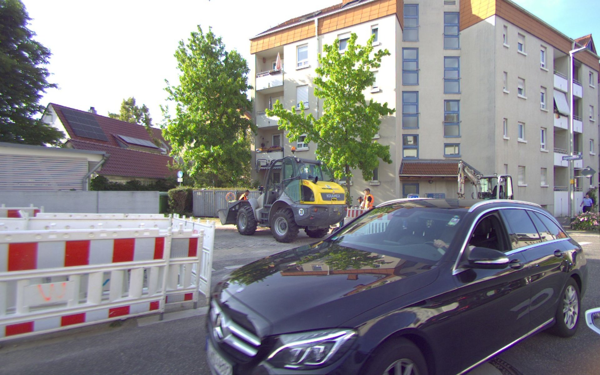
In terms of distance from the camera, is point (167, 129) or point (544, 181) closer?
point (167, 129)

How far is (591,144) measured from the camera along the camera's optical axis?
88.1 feet

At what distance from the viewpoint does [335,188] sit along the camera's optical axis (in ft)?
31.1

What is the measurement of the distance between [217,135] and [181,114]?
2724mm

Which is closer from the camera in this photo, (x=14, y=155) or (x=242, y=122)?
(x=14, y=155)

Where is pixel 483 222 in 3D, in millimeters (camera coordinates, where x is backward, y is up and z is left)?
(-2833, -288, -1673)

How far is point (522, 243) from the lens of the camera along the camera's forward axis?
9.86 feet

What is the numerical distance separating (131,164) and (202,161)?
18.2ft

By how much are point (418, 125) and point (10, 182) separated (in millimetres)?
19999

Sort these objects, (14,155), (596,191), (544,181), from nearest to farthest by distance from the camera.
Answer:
(14,155)
(544,181)
(596,191)

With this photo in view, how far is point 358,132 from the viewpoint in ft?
51.7

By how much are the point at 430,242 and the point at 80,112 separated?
1341 inches

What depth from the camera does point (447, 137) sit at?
20.3 meters

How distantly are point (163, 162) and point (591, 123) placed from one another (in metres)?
37.5

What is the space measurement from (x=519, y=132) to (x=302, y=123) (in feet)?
49.6

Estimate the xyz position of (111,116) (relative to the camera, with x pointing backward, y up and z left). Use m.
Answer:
(-32.51, 7.45, 20.22)

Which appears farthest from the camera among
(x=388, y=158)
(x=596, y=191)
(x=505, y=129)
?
(x=596, y=191)

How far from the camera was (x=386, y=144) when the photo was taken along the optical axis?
1578 cm

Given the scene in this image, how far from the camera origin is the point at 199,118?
19551 mm

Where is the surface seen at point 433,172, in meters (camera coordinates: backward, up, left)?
(-19.15, 1.04, -8.15)

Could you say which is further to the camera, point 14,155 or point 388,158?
point 388,158

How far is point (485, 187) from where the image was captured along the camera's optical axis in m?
16.2

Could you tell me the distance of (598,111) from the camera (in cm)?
2966
